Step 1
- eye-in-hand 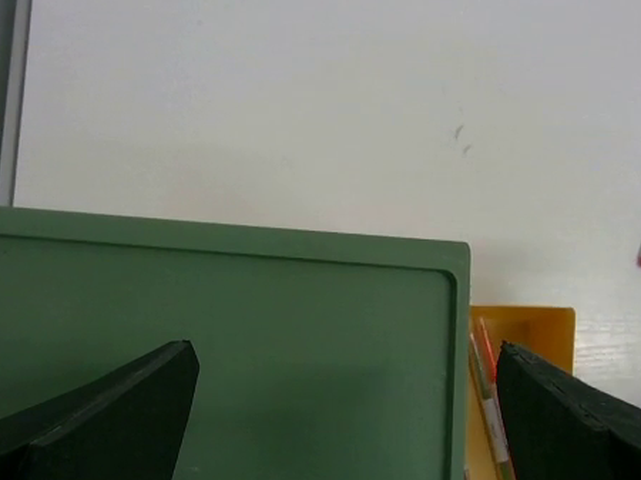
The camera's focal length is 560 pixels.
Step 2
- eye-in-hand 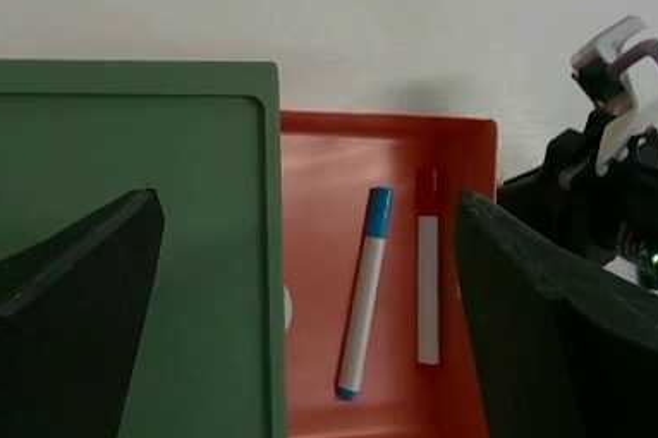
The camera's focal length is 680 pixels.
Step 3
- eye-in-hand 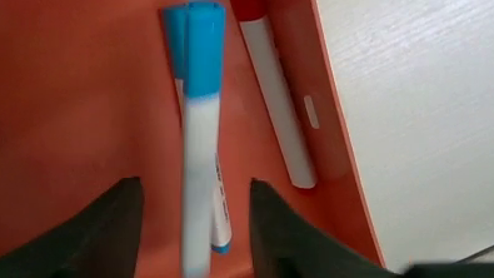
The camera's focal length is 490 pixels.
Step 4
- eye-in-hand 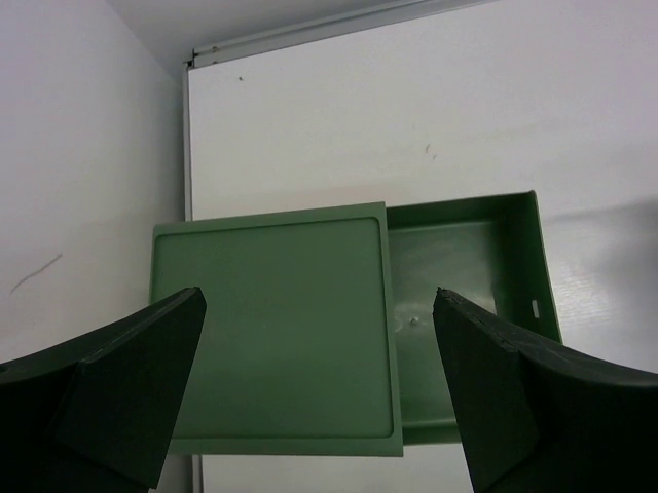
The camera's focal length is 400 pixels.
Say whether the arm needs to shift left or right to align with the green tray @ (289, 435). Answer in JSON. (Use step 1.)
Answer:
{"value": "left"}
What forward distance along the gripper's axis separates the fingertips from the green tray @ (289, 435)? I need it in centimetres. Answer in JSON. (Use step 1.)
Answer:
{"value_cm": 1.0}
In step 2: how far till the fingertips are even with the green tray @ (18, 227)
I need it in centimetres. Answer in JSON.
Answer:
{"value_cm": 3.3}
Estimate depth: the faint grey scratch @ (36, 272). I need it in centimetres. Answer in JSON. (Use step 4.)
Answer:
{"value_cm": 41.9}
